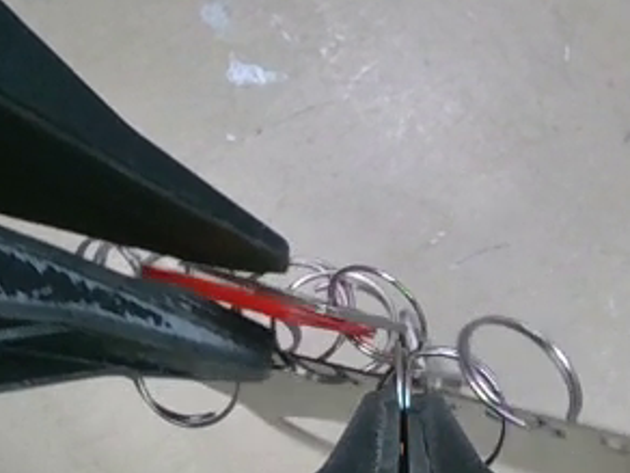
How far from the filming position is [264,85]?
466 mm

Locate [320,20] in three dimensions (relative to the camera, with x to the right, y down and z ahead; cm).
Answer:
(0.4, -10.9, 47.5)

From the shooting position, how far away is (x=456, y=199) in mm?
445

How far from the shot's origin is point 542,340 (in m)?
0.424

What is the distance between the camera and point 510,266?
435 millimetres

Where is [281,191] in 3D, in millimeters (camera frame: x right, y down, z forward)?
(-15, -22, 450)

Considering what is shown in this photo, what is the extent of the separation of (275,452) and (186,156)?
145 millimetres

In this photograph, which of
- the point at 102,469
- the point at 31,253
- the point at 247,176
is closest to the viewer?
the point at 31,253

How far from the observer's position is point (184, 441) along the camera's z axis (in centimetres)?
41.9

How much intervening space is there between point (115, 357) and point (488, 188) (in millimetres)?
309

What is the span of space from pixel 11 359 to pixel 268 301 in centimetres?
4.6

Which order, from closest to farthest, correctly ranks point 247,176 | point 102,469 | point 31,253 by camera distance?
point 31,253 → point 102,469 → point 247,176

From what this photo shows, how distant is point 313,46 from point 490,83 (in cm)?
9.0

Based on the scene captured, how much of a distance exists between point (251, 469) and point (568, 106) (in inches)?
9.06

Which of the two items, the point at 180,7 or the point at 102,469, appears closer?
the point at 102,469

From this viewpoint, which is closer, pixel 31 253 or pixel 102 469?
pixel 31 253

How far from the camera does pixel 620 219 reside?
1.440ft

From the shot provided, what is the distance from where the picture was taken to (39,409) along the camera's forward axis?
0.426m

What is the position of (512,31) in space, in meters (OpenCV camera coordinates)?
(0.101, -0.105, 0.470)

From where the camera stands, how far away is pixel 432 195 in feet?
1.464

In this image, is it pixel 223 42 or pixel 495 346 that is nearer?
pixel 495 346

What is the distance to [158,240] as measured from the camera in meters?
0.165

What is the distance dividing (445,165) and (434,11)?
8.4 centimetres
